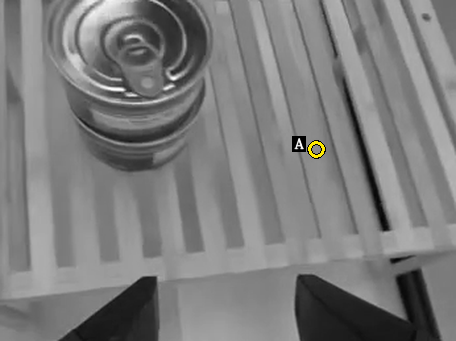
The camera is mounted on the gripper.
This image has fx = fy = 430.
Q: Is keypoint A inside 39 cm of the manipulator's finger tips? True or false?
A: True
